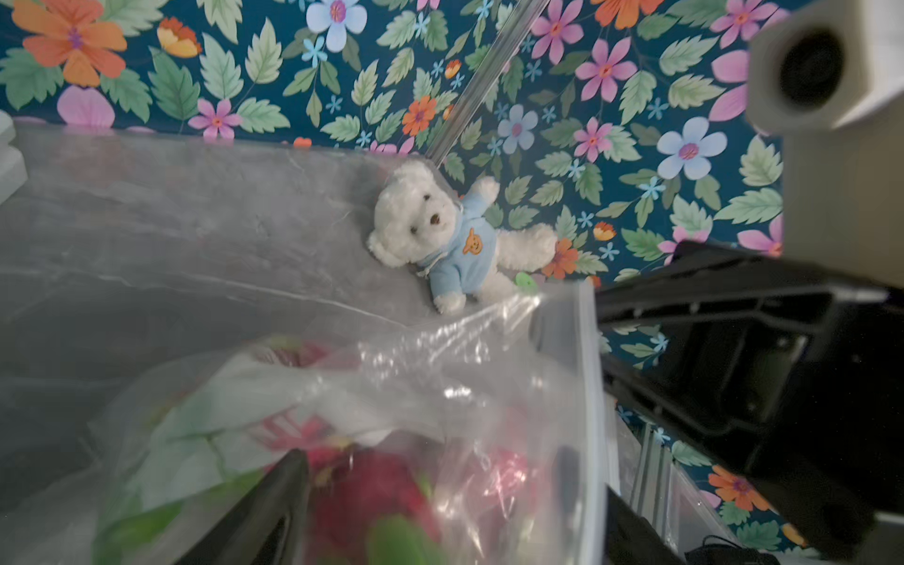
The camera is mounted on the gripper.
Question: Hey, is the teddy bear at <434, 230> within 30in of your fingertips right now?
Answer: Yes

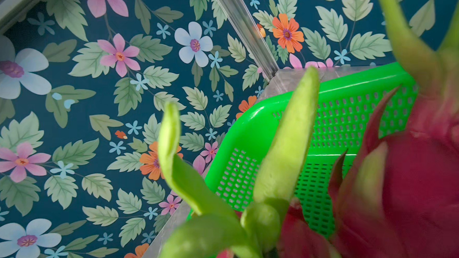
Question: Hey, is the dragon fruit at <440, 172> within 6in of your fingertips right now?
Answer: Yes

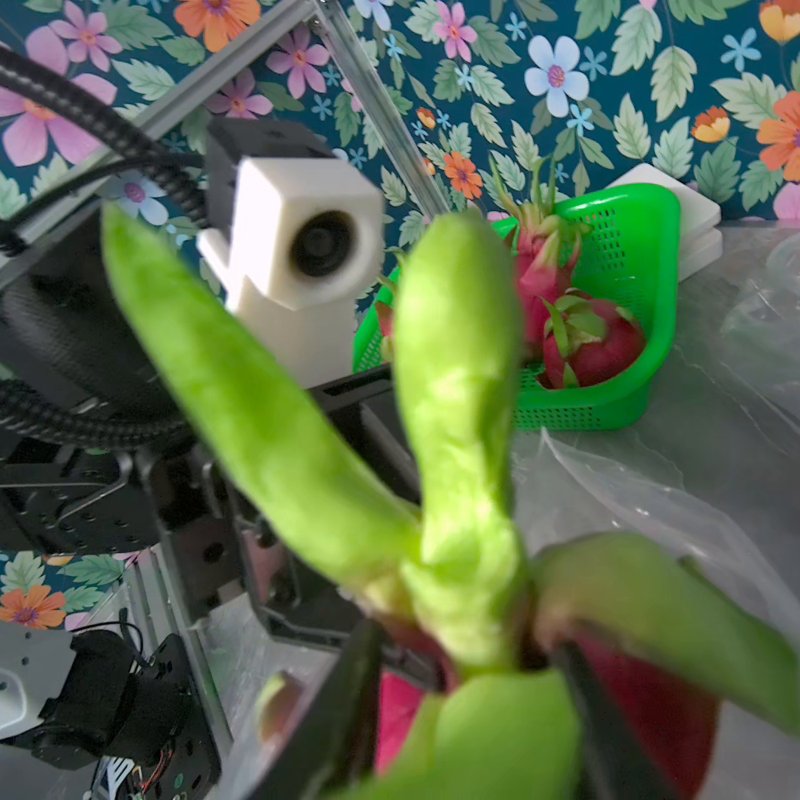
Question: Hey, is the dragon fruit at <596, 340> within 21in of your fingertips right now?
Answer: Yes

